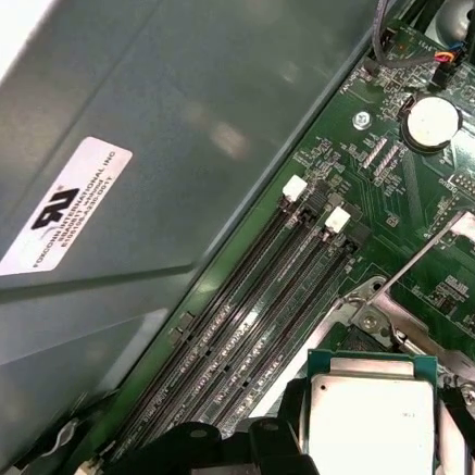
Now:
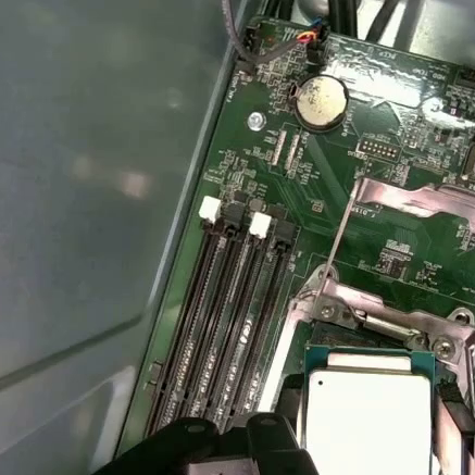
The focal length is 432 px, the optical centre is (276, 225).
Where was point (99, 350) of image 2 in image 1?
[153, 284]
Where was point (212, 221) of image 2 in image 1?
[292, 200]
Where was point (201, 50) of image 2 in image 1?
[342, 37]
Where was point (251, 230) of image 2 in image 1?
[326, 222]
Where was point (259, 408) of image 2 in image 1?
[270, 389]
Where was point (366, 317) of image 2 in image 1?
[405, 341]
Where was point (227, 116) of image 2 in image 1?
[335, 107]
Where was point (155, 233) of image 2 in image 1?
[236, 193]
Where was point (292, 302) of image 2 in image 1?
[338, 302]
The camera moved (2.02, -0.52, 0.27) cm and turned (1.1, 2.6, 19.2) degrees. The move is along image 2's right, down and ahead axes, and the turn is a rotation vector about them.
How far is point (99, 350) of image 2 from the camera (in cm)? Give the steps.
In image 1: (153, 284)
Lens distortion: small
Corrected for the turn = (153, 284) rotated by (-1.1, -2.6, -19.2) degrees = (160, 334)
Disparity in x = 160 − 99 = 61 px
Pixels from centre = 160 − 276 = -116 px
Depth = (focal length × move right − pixels from centre × move ahead) / disparity = (432 × 2.02 − (-116) × 0.27) / 61 = (872.64 − (-31.32)) / 61 = 903.96 / 61 = 14.8 cm
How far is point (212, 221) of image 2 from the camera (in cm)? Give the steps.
In image 1: (292, 200)
Lens distortion: small
Corrected for the turn = (292, 200) rotated by (-1.1, -2.6, -19.2) degrees = (265, 208)
Disparity in x = 265 − 212 = 53 px
Pixels from centre = 265 − 276 = -11 px
Depth = (focal length × move right − pixels from centre × move ahead) / disparity = (432 × 2.02 − (-11) × 0.27) / 53 = (872.64 − (-2.97)) / 53 = 875.61 / 53 = 16.5 cm
